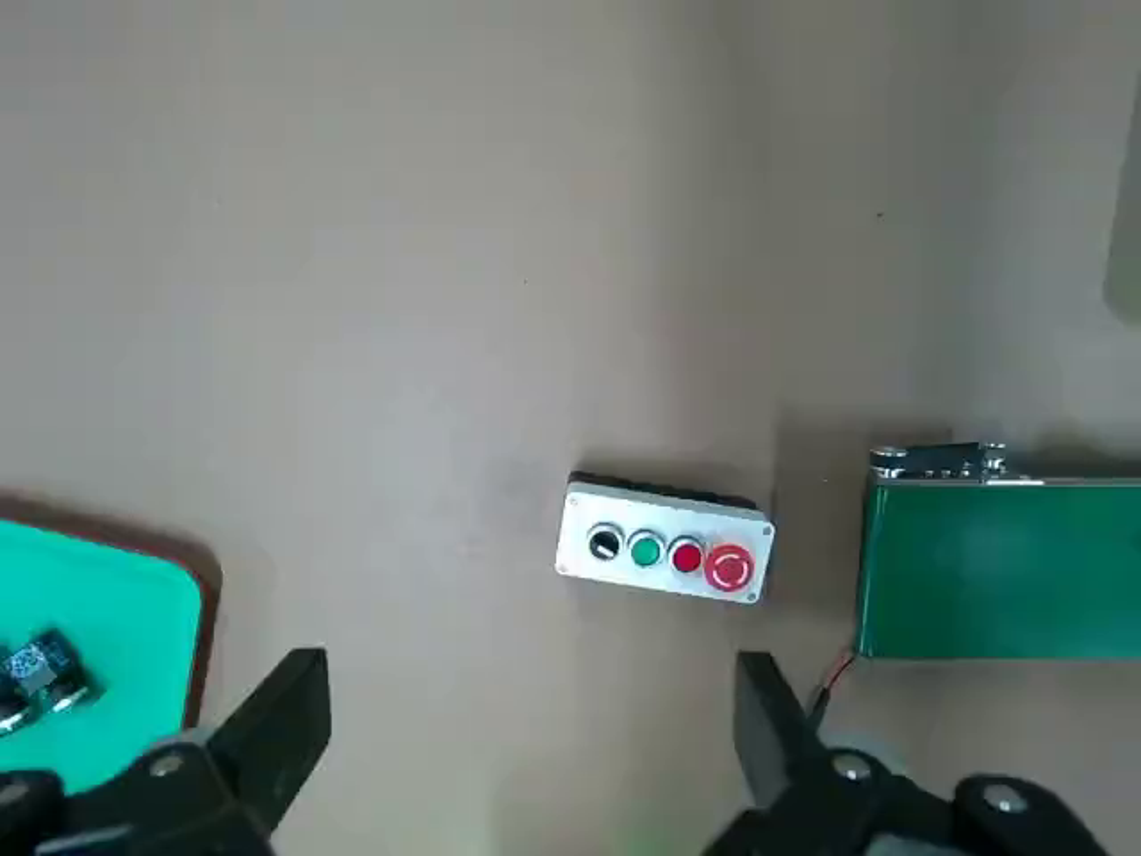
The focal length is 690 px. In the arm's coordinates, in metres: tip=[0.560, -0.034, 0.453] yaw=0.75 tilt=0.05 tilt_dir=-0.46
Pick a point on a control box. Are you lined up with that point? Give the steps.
Control box: at (664, 546)
Going straight down, the gripper lands at: (563, 406)
Gap right in the image ≈ 0.081 m
Gap up in the image ≈ -0.104 m
Image right, in the arm's axes = (cos(yaw), sin(yaw)) = (cos(0.75), sin(0.75)) = (0.732, 0.682)
Image up, in the arm's axes = (-sin(yaw), cos(yaw)) = (-0.682, 0.732)
Move = gap right × image right + gap up × image up = 0.081 × (0.732, 0.682) + (-0.104) × (-0.682, 0.732) = (0.130, -0.021) m
Goal = tip + move = (0.560, -0.034) + (0.130, -0.021) = (0.690, -0.055) m
Length of the move = √(0.130² + (-0.021)²) = 0.132 m
Lined up (within 0.02 m)? 0.132 ≥ 0.02, so no
